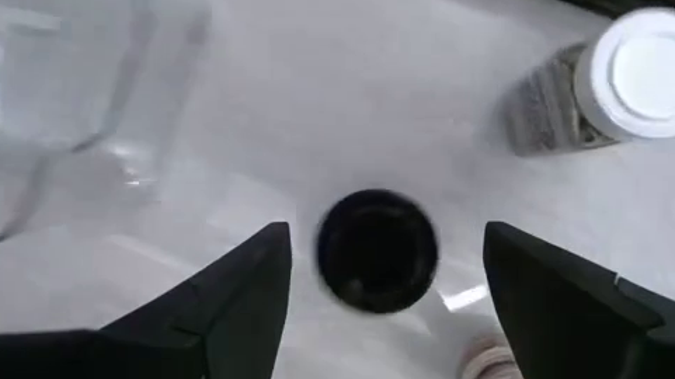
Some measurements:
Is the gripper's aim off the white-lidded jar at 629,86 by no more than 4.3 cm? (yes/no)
No
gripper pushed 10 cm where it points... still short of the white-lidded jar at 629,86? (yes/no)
No
